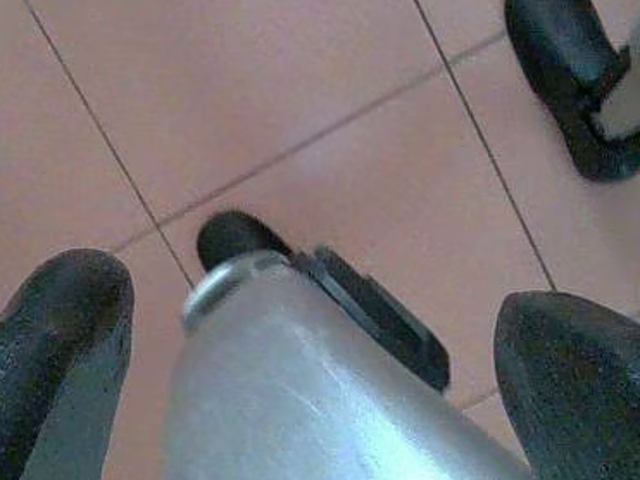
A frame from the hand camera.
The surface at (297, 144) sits 630 millimetres from the camera.
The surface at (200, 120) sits 623 millimetres from the camera.
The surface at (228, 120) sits 624 millimetres from the camera.
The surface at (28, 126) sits 614 millimetres from the camera.
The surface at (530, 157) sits 643 millimetres from the camera.
